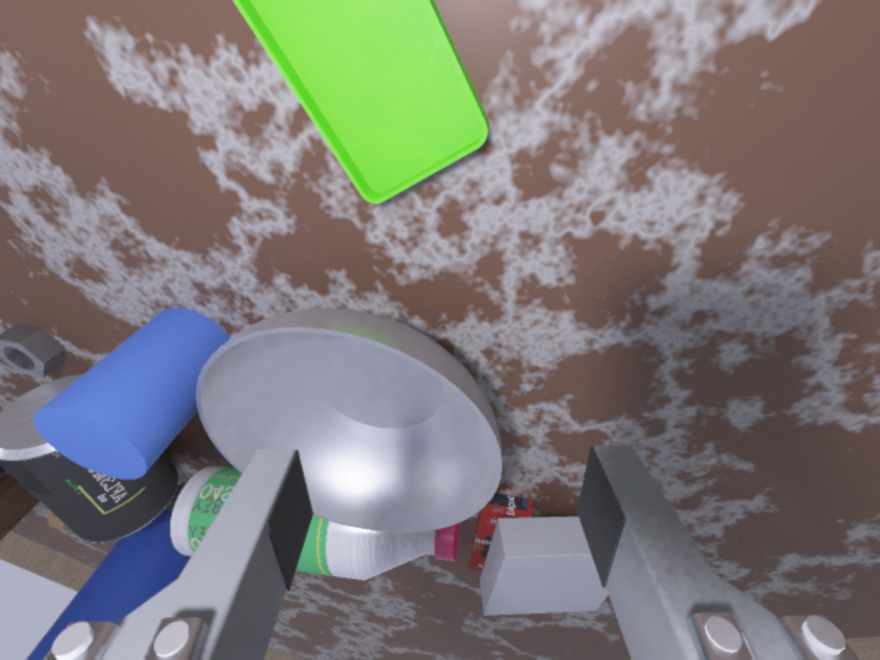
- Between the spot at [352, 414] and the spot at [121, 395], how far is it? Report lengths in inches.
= 5
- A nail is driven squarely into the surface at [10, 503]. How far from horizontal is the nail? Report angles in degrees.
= 0
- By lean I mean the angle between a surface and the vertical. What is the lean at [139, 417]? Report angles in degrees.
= 0
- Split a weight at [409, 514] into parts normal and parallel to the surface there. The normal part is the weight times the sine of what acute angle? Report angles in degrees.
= 11
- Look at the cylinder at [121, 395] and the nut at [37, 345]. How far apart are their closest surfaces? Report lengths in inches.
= 3
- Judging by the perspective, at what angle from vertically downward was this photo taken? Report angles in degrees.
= 38
